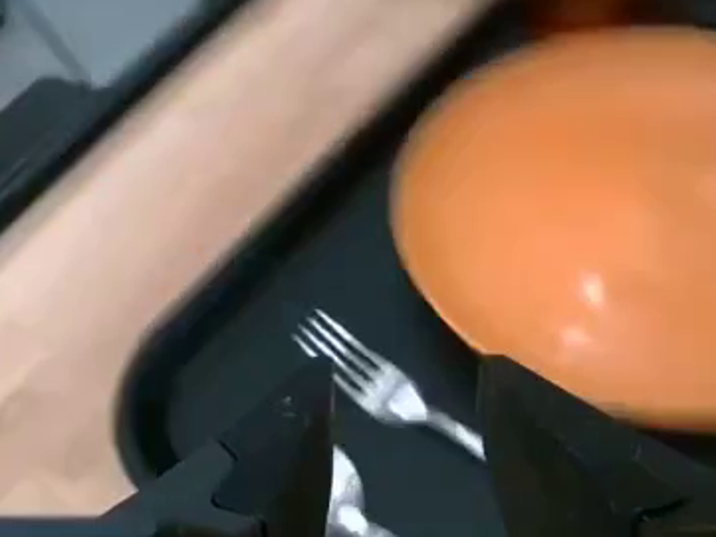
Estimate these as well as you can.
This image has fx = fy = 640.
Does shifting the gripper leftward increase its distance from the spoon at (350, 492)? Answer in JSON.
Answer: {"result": false}
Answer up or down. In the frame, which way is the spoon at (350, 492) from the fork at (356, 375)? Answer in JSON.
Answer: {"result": "down"}
